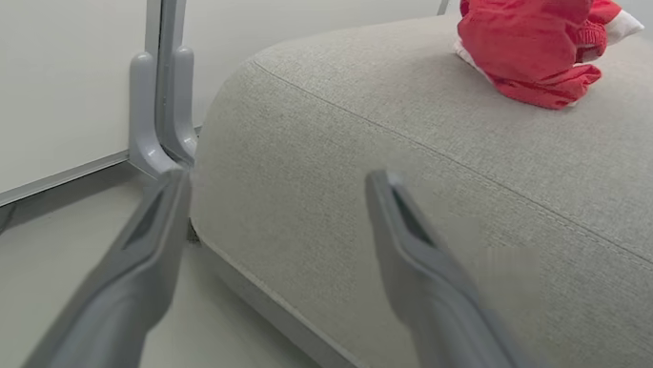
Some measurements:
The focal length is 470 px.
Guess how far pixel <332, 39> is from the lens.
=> Approx. 517 mm.
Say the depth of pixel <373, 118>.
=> Approx. 396 mm.
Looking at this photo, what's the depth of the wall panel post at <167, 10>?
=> Approx. 665 mm.
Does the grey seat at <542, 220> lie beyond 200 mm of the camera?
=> Yes.
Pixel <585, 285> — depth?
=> Approx. 313 mm.
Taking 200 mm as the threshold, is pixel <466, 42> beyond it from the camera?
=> Yes.
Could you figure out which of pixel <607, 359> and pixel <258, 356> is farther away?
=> Pixel <258, 356>.
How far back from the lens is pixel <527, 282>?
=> Approx. 329 mm.
